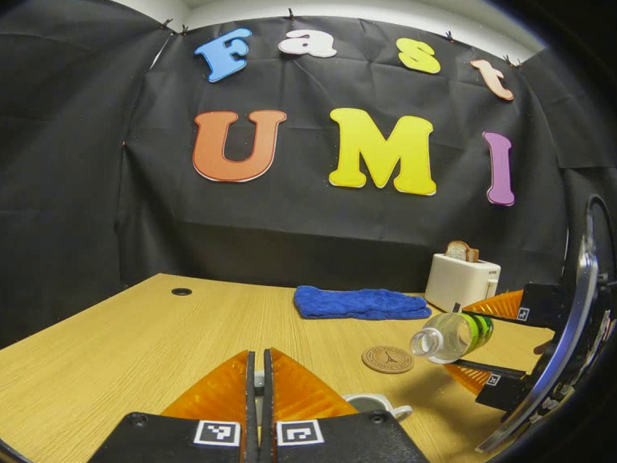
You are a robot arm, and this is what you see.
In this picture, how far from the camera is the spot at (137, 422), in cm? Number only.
4.6

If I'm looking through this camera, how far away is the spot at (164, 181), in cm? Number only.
73.2

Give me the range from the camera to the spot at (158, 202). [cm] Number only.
73.8

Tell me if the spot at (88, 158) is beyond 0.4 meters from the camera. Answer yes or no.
Yes.

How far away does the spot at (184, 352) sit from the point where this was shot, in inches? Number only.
12.1

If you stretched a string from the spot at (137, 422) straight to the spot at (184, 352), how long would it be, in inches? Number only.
12.6

